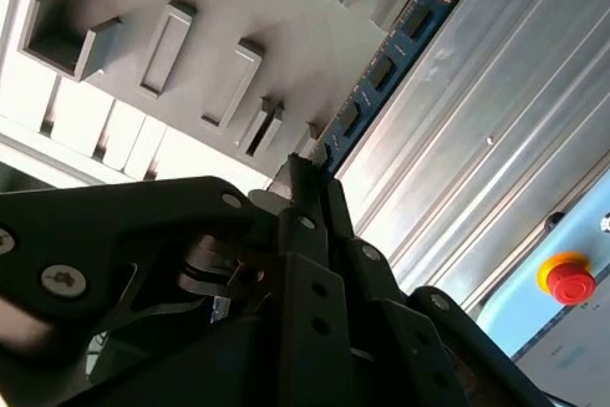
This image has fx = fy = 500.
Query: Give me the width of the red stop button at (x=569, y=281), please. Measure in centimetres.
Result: 2.7 centimetres
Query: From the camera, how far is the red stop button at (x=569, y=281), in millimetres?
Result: 336 millimetres
